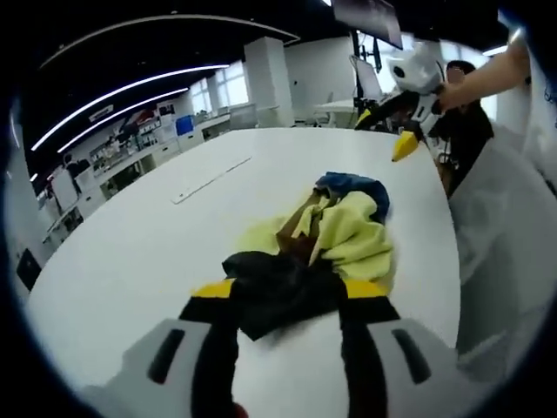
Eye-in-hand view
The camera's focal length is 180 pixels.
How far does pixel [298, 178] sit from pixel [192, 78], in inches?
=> I'd say 296.3 in.
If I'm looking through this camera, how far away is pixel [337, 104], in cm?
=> It's roughly 216.1 cm from the lens.
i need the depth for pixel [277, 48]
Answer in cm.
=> 352.6 cm or so.
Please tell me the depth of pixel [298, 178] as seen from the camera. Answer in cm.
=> Pixel [298, 178] sits about 42.1 cm away.
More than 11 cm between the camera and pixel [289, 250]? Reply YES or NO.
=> YES
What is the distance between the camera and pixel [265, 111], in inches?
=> Close to 138.4 in.
